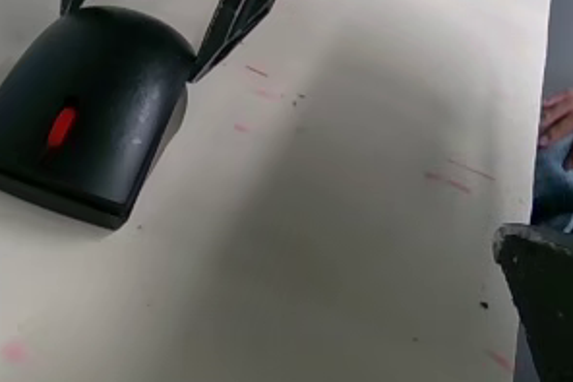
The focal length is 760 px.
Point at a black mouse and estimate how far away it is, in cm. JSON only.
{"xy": [66, 136], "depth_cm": 25.2}
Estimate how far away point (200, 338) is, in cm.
22.3
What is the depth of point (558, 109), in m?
0.925
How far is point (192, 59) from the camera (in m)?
0.314
